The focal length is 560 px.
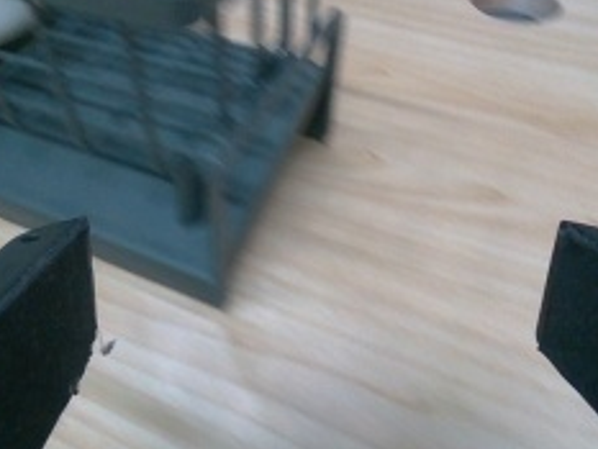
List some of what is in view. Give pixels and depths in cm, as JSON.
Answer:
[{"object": "basket", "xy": [103, 150], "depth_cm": 19.4}]

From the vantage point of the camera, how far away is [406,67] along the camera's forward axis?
0.278 m

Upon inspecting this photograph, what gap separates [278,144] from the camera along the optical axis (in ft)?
0.620

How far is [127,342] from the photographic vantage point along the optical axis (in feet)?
0.557

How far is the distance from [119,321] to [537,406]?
127mm

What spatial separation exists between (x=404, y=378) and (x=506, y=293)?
0.048 meters

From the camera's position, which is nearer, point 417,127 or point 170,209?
point 170,209

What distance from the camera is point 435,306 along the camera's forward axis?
0.183m

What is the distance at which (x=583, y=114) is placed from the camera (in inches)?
10.03

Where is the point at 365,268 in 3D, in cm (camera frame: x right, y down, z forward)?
(2.2, 1.5, 19.3)

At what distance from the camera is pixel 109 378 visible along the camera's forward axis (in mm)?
162

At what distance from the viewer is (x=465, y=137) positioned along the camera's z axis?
24.2 cm

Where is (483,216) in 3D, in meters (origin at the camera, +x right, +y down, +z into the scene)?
(0.068, -0.003, 0.211)

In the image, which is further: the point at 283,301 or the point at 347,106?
the point at 347,106

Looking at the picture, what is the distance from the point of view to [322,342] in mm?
172

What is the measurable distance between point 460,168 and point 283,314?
10.0 centimetres

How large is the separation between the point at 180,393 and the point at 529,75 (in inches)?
8.67

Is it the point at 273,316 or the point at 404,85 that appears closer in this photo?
the point at 273,316
